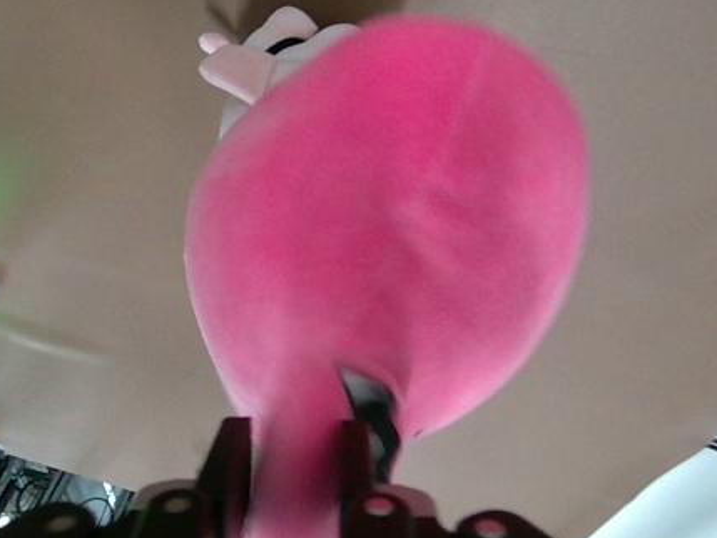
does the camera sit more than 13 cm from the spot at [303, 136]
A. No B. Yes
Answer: B. Yes
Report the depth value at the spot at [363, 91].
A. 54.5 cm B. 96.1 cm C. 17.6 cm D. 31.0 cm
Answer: C. 17.6 cm
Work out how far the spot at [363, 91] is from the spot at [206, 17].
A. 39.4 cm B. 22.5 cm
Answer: A. 39.4 cm
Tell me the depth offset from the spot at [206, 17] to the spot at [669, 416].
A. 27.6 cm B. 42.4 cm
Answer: A. 27.6 cm
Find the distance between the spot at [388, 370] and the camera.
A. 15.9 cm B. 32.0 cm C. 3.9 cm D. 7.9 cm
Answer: A. 15.9 cm
